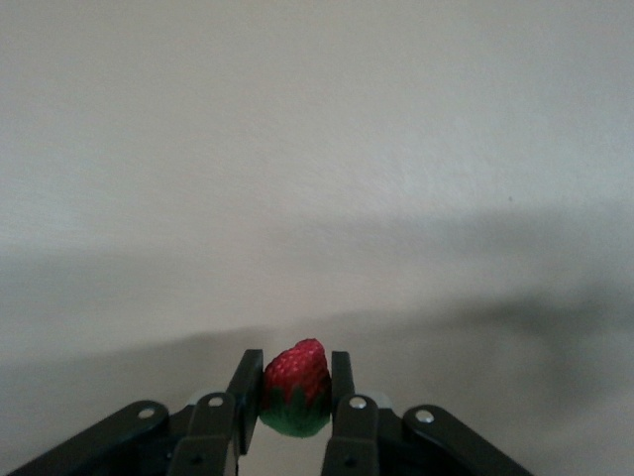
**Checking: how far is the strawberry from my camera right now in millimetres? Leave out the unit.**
136

